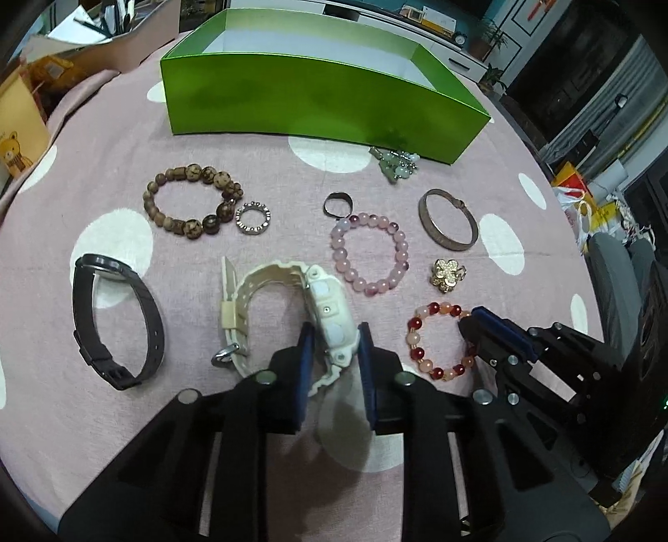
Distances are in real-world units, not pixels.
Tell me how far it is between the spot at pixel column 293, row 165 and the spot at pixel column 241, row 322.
It's about 4.8 in.

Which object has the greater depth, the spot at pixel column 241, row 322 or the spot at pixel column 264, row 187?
the spot at pixel column 264, row 187

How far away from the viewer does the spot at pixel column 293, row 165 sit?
That's 7.1 in.

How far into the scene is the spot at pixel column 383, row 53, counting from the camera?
Maybe 10.7 in.

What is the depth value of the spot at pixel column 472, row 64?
Roughly 55.5 in.

